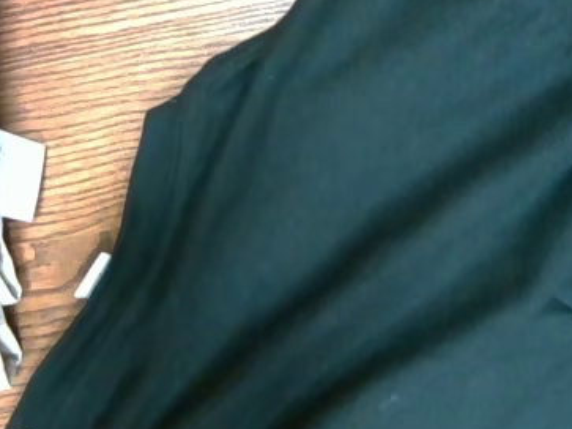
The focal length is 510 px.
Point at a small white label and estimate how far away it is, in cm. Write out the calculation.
Position in the image: (11, 153)
Edges: (1, 215), (12, 134)
Size in pixels = √((12 − 1)² + (215 − 134)²) = 82 px
Actual size ≈ 3.7 cm
Distance = focal length × actual size / size in pixels = 510 × 3.7 / 82 = 23.0 cm
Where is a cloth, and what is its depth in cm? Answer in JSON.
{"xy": [449, 272], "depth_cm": 25.7}
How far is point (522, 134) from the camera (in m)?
0.245
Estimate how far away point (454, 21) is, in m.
0.237
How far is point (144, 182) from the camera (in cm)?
24.9
